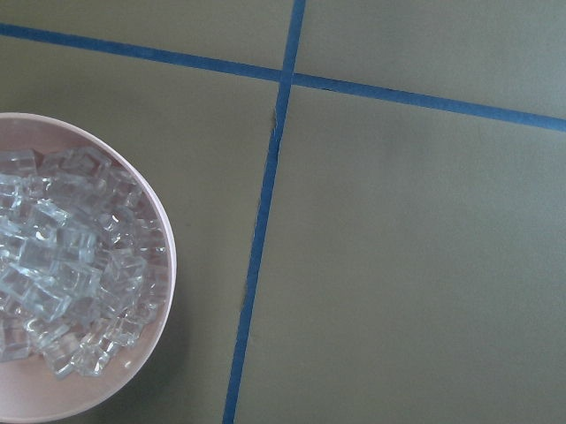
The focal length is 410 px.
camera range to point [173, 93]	351 millimetres
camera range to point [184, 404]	365 millimetres
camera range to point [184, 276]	359 millimetres
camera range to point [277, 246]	359 millimetres
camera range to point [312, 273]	360 millimetres
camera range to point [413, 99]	353 millimetres
